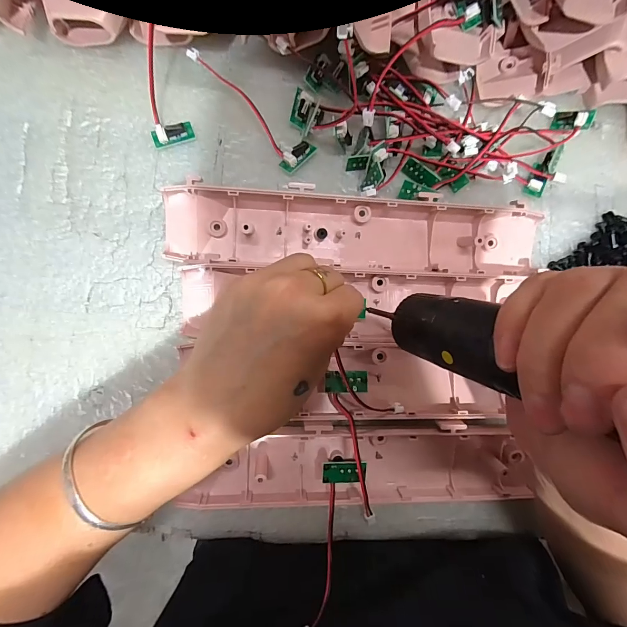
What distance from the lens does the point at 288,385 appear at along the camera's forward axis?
0.535 feet

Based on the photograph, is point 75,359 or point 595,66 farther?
point 595,66

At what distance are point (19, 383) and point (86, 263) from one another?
0.091 metres

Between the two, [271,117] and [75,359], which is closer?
[75,359]

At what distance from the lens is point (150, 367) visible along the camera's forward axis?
0.800 feet

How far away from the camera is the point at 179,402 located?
0.163 meters

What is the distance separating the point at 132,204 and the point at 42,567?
21.6cm

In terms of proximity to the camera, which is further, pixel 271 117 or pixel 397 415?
pixel 271 117

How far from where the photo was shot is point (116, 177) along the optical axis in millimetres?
251

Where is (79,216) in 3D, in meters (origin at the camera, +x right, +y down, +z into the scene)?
(-0.166, -0.069, 0.247)

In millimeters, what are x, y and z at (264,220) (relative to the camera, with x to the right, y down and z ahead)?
(-36, -69, 258)

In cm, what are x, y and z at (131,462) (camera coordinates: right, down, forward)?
(-8.2, 6.7, 15.7)

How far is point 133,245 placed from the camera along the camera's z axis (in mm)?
249

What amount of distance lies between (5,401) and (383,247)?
11.27 inches

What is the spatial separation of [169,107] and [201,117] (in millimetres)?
23

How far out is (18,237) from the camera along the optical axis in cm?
24.0

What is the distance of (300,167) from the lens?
0.267 m

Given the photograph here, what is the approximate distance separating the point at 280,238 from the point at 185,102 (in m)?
0.126

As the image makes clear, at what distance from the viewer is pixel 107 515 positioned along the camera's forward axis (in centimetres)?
16.0

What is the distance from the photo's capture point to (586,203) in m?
0.294
